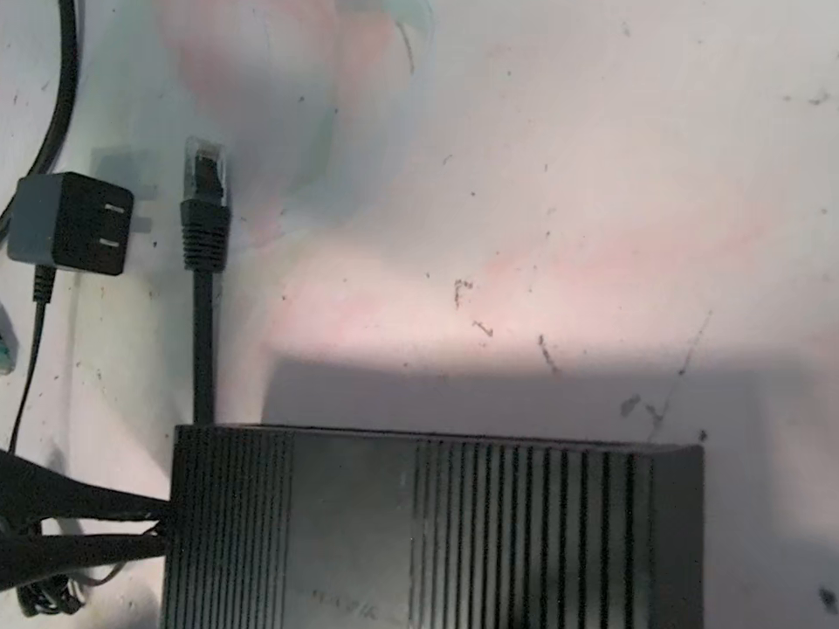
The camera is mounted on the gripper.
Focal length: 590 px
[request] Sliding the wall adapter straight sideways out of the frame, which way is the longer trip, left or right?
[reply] Right
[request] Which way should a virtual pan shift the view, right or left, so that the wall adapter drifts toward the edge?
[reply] Right
